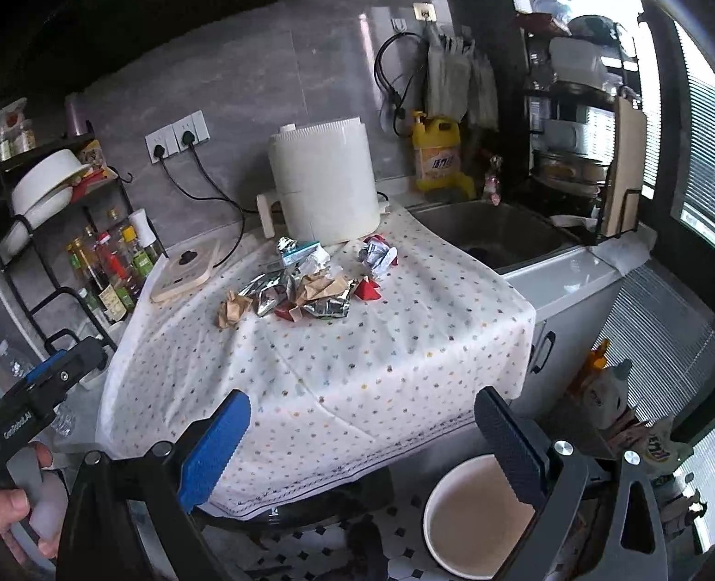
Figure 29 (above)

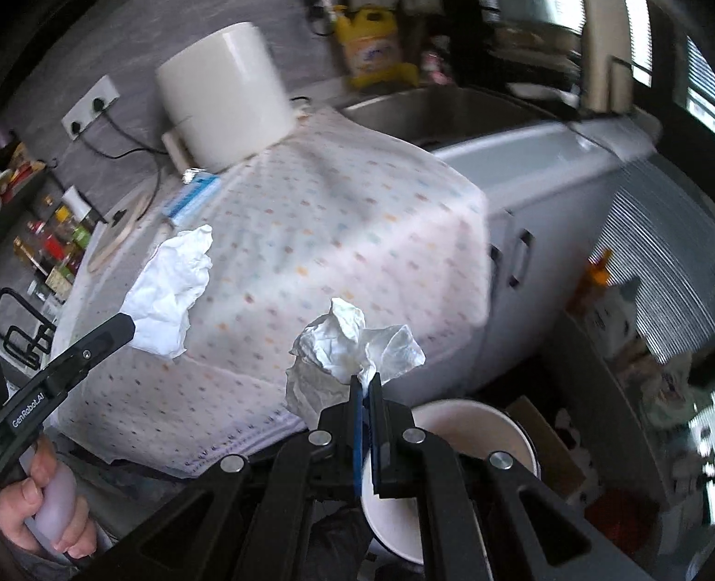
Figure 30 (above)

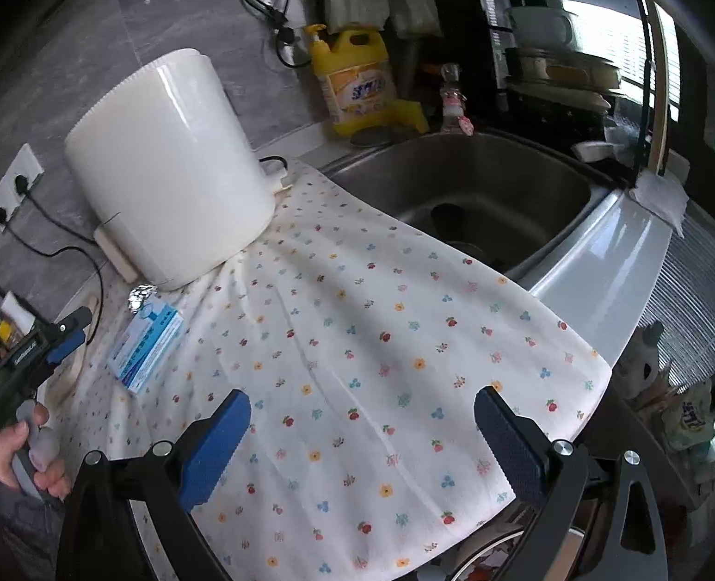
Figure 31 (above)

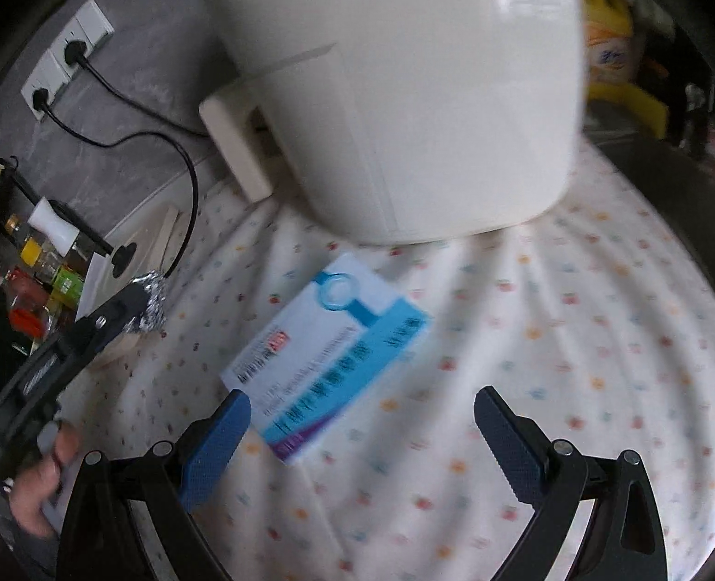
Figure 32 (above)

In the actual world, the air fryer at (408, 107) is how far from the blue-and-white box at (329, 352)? roughly 12.0 cm
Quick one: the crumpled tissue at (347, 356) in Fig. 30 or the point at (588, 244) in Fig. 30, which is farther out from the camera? the point at (588, 244) in Fig. 30
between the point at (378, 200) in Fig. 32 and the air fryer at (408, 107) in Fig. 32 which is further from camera the point at (378, 200) in Fig. 32
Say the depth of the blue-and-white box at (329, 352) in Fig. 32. roughly 13.7 cm
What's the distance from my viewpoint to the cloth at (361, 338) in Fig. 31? roughly 20.0 cm
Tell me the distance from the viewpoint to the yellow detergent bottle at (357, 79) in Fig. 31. roughly 40.9 cm
